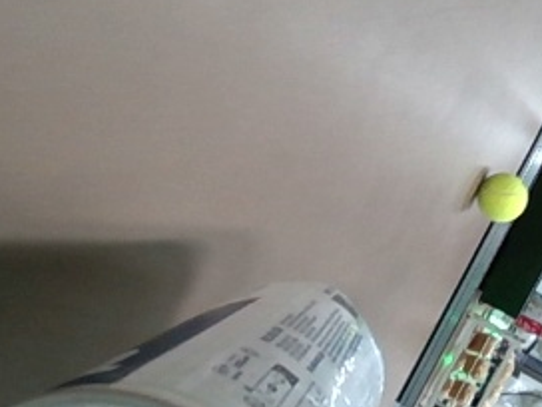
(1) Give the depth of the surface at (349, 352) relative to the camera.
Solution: approx. 0.222 m
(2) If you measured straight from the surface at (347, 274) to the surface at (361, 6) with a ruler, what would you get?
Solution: approx. 0.268 m
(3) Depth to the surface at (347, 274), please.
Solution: approx. 0.577 m
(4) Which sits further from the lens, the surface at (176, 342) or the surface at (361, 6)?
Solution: the surface at (361, 6)
